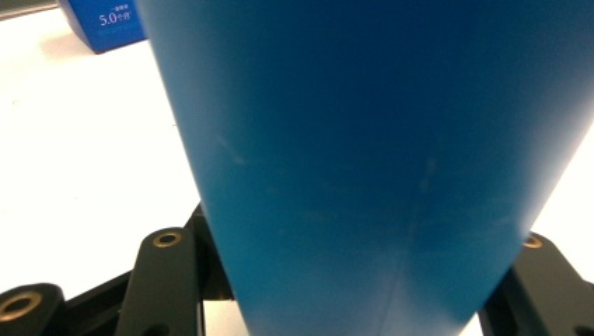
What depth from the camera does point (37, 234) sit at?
16.8cm

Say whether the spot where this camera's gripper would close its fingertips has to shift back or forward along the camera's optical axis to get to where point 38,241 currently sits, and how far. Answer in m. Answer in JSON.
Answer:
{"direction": "forward", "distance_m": 0.053}

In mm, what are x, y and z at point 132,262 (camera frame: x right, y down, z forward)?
(-83, 48, 153)

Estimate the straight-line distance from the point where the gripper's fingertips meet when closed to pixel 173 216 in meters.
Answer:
0.102

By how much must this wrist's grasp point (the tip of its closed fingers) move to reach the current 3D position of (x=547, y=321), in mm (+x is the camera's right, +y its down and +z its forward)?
(36, 19, -58)

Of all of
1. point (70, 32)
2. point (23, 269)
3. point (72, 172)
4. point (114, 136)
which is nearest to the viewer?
point (23, 269)

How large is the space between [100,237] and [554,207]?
0.822ft

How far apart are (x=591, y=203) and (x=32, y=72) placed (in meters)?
0.479

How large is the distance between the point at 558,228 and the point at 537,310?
0.444ft

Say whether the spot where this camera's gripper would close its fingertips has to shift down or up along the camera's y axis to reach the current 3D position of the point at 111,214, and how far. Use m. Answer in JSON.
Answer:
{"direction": "down", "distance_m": 0.019}

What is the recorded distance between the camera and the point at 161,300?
0.192 feet

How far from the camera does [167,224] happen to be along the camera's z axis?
16.9 centimetres

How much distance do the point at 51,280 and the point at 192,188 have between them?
0.081 metres

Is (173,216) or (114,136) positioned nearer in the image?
(173,216)

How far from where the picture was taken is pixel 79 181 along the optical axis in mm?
197

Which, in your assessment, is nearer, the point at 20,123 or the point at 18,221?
the point at 18,221

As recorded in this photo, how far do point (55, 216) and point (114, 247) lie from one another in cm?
5.0

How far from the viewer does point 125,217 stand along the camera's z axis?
0.570 feet

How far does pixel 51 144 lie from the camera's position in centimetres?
22.6

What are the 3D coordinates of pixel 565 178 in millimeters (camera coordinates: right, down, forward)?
(162, 6, 181)

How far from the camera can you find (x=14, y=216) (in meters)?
0.178

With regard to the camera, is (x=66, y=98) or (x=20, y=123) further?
(x=66, y=98)

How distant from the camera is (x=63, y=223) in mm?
173

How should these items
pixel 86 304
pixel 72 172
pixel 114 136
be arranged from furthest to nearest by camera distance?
pixel 114 136
pixel 72 172
pixel 86 304

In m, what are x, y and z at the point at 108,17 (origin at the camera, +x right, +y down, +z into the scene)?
(-0.204, -0.165, 0.329)

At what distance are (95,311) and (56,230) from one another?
0.444 feet

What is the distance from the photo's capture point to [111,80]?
0.295 m
